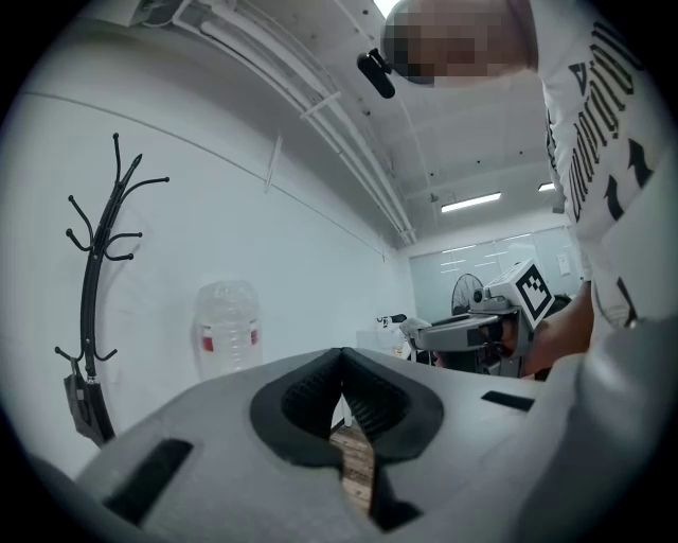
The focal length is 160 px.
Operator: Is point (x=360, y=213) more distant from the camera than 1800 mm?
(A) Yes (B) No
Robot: (A) Yes
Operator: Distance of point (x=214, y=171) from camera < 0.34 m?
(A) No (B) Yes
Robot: (A) No
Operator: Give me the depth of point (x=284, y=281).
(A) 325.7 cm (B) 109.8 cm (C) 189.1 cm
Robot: (B) 109.8 cm
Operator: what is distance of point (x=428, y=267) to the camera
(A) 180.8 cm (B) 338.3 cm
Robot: (B) 338.3 cm
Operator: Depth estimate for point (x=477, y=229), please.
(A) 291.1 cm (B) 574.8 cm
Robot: (A) 291.1 cm
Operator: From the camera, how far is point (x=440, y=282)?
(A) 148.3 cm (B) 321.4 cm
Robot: (B) 321.4 cm
